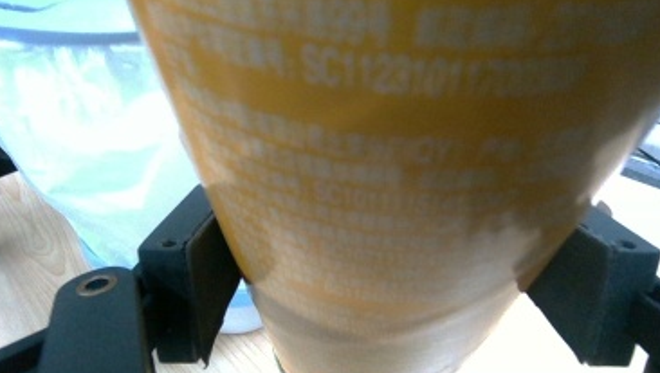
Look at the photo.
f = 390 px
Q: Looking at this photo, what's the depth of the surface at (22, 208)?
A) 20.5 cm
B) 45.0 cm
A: B
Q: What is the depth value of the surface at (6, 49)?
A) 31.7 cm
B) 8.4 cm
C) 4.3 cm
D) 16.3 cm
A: D
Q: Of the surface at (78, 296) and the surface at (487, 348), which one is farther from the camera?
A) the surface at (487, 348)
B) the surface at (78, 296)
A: A
